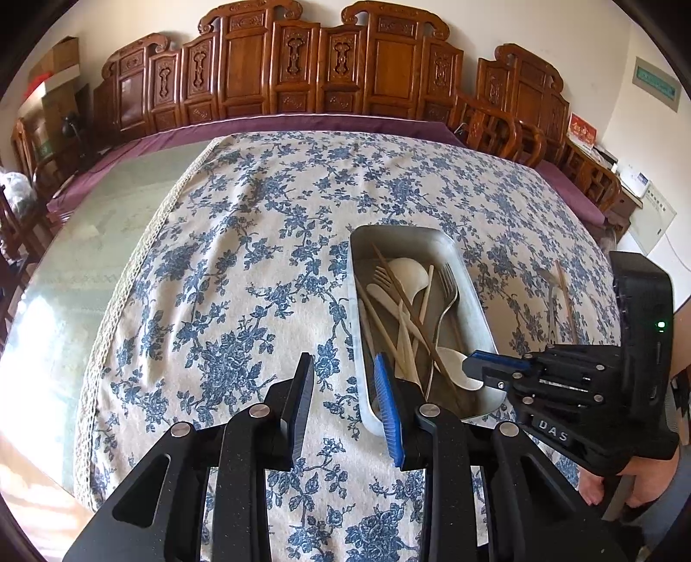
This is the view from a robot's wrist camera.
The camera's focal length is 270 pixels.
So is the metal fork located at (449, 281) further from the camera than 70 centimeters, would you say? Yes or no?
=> no
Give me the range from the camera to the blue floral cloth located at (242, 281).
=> roughly 29.4 centimeters
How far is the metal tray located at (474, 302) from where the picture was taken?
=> roughly 23.9 centimeters
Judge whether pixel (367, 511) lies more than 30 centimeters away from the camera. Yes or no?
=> no
